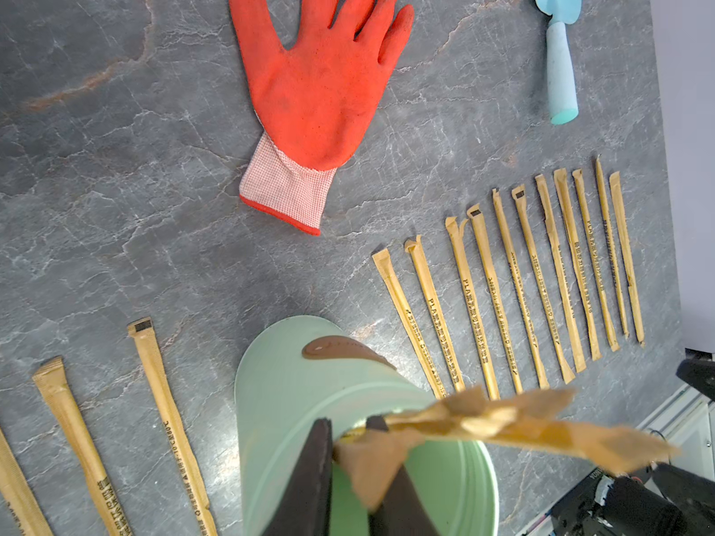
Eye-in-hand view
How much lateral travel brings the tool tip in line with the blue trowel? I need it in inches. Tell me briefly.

9.2 inches right or so.

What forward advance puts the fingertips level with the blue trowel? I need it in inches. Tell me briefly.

Close to 12.5 inches.

